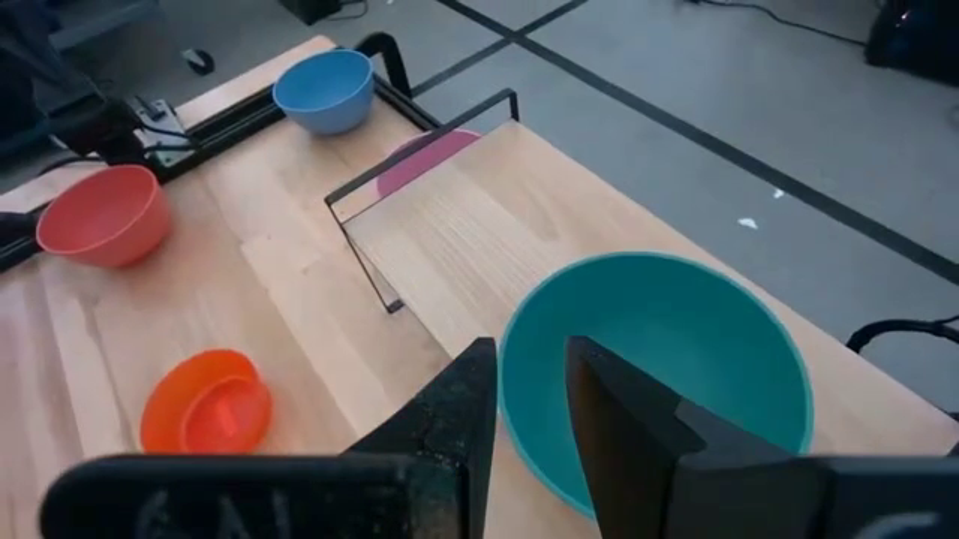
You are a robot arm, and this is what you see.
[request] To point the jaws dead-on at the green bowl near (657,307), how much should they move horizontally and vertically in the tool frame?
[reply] Right by 92 mm; down by 64 mm.
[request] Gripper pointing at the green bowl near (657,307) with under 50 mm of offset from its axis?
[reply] No.
